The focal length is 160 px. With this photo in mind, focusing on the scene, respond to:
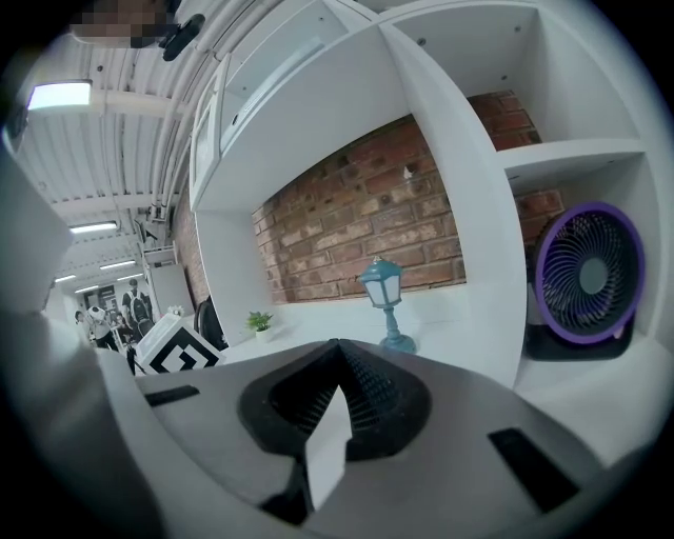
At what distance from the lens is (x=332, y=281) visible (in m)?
0.588

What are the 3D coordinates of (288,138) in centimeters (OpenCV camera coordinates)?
(-12.2, -29.8, 31.3)

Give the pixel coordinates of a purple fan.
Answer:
(587,275)

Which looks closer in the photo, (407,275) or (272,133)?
(272,133)

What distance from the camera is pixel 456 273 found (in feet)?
1.244

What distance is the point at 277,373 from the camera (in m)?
0.062

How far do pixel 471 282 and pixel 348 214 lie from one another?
0.395 metres

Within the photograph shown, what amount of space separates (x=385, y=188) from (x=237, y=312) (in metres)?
0.671

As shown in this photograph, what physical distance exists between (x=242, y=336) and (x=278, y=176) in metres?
0.594

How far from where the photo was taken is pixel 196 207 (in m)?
0.440

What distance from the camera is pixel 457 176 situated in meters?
0.184

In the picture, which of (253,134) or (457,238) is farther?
(457,238)

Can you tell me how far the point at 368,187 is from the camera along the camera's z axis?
1.513 feet

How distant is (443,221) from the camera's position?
1.233 ft

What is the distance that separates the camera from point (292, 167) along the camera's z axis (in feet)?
1.445

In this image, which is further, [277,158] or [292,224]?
[292,224]

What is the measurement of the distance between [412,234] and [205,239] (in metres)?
0.697

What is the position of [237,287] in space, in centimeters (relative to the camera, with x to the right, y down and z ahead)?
(-39.5, 9.5, 55.5)
